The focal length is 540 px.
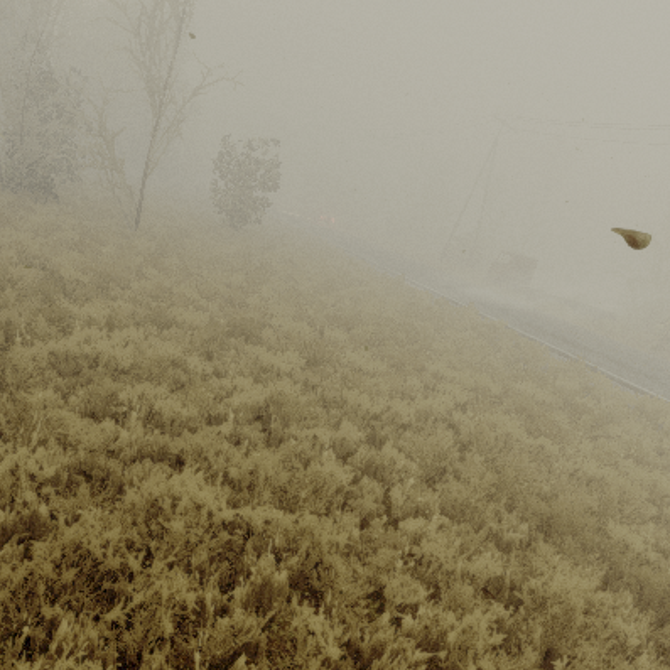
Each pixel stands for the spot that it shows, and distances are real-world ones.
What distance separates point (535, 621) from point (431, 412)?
14.6 feet

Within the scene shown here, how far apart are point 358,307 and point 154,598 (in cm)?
1256

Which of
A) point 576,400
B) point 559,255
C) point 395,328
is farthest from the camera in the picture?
point 559,255

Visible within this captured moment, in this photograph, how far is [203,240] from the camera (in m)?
20.7

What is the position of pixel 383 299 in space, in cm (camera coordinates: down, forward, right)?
(-113, 1790, 156)

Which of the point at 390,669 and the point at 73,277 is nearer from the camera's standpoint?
the point at 390,669

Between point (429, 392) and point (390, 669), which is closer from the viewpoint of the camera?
point (390, 669)

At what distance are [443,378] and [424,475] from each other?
501 centimetres

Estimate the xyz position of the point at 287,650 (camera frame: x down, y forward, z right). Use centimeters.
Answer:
(241, 404, -37)

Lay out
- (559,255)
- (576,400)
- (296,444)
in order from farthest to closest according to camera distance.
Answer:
(559,255) > (576,400) > (296,444)

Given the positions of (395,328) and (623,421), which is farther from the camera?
(395,328)

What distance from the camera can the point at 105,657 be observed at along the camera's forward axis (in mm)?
3256

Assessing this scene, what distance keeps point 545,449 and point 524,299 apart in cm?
2680

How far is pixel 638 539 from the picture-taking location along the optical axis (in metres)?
6.15

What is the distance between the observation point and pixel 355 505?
602 cm

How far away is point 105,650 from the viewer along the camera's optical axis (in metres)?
3.45

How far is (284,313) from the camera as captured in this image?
1285 cm

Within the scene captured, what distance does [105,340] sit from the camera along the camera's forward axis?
7.71m

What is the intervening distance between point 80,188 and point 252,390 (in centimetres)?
2270

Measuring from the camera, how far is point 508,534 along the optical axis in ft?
20.1

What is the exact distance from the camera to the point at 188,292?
1179 cm

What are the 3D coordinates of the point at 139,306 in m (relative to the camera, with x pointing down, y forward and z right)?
(-0.52, 9.87, -3.67)
